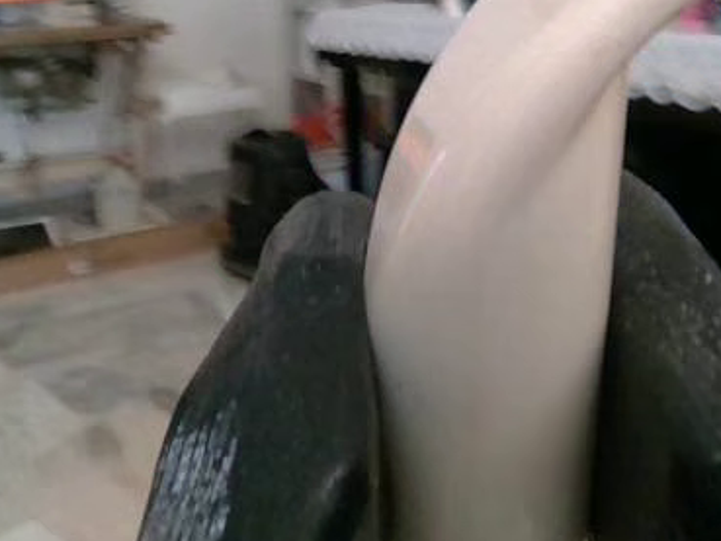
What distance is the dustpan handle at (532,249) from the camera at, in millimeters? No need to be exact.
61
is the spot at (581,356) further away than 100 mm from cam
No.
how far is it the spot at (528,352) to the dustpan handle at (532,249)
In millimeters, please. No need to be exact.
9
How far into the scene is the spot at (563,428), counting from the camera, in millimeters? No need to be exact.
69
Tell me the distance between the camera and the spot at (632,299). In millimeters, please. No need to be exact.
67
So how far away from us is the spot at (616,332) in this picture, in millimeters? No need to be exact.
67
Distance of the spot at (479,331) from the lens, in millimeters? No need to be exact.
64
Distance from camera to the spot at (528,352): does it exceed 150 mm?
No.
